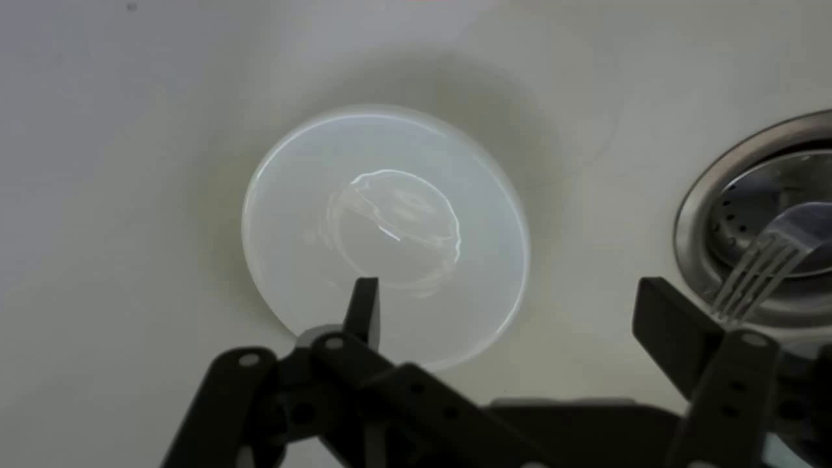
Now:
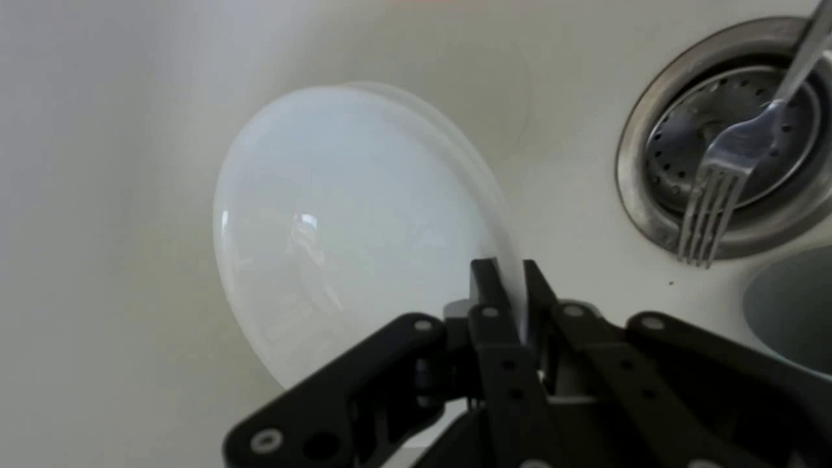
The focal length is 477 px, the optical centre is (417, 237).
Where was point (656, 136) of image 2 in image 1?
[731, 188]
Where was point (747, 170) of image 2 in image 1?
[809, 248]
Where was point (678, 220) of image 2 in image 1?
[724, 274]
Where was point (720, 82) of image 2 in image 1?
[813, 156]
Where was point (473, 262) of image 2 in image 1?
moved
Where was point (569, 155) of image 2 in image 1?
[637, 186]
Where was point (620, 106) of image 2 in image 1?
[704, 154]
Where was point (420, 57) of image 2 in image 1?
[521, 56]
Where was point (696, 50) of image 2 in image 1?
[801, 119]
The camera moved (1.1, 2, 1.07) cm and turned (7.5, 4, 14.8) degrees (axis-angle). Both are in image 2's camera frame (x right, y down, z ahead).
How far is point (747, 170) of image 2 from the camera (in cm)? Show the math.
Same point in image 1: (809, 248)
Lens distortion: small
With the camera's turn undone = (809, 248) rotated by (-7.5, -4, -14.8) degrees = (754, 217)
Shift in y = 217 - 170 = 47 px
Pixels from centre = 217 - 237 = -20 px
Depth = (focal length × move down - pixels from centre × move ahead) / shift = (477 × 2 - (-20) × 1.07) / 47 = (954 - (-21.4)) / 47 = 975.4 / 47 = 20.8 cm
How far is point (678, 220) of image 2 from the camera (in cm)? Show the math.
Same point in image 1: (724, 274)
Lens distortion: small
With the camera's turn undone = (724, 274) rotated by (-7.5, -4, -14.8) degrees = (688, 261)
Shift in y = 261 - 220 = 41 px
Pixels from centre = 261 - 237 = 24 px
Depth = (focal length × move down - pixels from centre × move ahead) / shift = (477 × 2 - 24 × 1.07) / 41 = (954 - 25.68) / 41 = 928.32 / 41 = 22.6 cm
